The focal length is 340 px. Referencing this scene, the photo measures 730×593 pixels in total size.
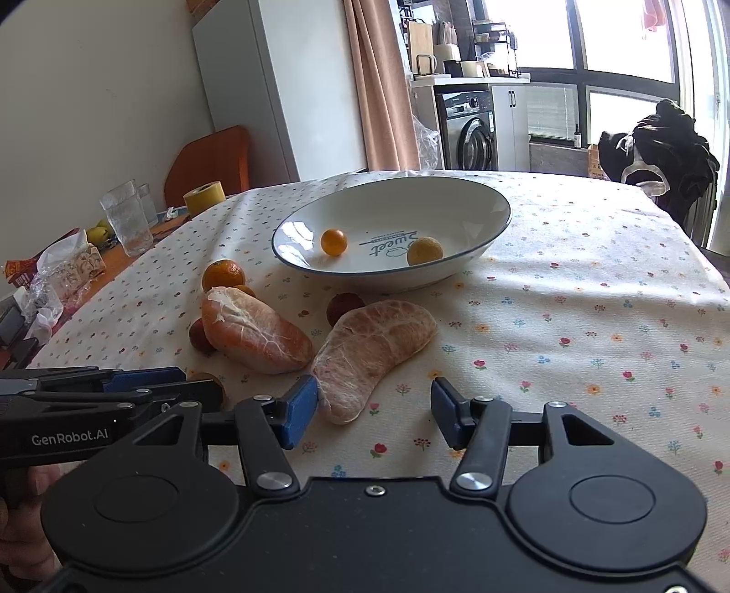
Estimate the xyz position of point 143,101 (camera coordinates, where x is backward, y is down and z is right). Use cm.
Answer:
(-94.9, -80.0, -93.2)

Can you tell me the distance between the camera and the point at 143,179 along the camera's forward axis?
42.42 inches

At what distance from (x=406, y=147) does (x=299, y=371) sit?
127.4 cm

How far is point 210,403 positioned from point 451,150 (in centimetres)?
172.7

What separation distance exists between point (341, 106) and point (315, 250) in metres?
1.02

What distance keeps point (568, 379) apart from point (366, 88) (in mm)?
1272

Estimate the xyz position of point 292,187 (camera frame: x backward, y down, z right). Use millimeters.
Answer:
(-586, -207, -151)

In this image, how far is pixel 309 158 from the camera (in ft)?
3.46

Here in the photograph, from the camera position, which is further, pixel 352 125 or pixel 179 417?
pixel 352 125

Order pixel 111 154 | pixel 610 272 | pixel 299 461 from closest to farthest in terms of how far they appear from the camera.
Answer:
pixel 299 461 → pixel 610 272 → pixel 111 154

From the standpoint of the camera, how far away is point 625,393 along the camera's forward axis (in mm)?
138

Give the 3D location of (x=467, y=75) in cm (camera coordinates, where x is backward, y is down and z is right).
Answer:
(-160.5, -130.5, 53.6)

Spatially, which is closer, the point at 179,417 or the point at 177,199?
the point at 179,417

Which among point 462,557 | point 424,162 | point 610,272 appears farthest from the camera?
point 424,162

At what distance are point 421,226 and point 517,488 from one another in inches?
11.55

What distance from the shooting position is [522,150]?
7.419 feet

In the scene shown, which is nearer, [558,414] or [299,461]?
[558,414]

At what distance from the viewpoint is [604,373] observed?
152mm

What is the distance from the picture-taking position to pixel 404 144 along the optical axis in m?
1.27

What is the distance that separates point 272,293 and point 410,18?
5.743ft

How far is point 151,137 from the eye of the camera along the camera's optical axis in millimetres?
1039

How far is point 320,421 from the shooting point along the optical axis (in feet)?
0.55

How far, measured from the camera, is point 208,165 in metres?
1.12
